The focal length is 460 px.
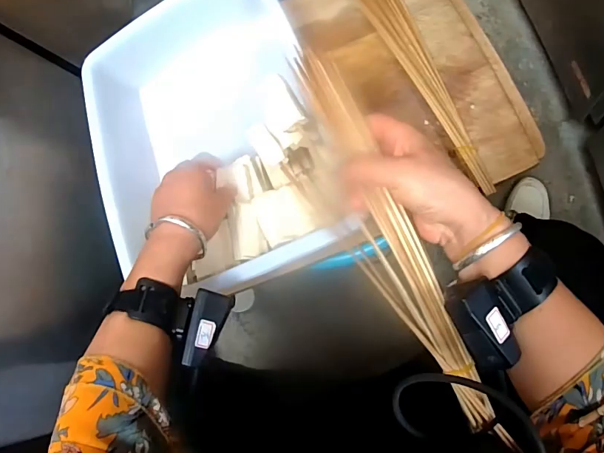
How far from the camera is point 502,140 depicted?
0.47 meters

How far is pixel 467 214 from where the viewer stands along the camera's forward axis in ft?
0.99

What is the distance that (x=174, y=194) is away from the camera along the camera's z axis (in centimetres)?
42.4

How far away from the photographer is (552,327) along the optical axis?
0.935ft

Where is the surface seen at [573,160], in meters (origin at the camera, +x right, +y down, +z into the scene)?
(0.531, -0.118, 0.770)

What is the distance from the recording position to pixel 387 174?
1.090 ft

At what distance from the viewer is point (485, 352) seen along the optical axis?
0.948 feet

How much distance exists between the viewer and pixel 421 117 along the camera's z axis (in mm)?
495

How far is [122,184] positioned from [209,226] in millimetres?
187

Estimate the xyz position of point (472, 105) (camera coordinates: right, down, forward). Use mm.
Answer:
(194, -134, 477)

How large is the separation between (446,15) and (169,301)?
447mm

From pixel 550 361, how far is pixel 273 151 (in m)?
0.31

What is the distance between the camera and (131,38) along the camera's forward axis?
0.51 meters

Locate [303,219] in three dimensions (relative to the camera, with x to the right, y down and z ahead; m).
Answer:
(0.001, -0.007, 0.458)

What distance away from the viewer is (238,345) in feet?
3.13

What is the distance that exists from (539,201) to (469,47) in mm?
386
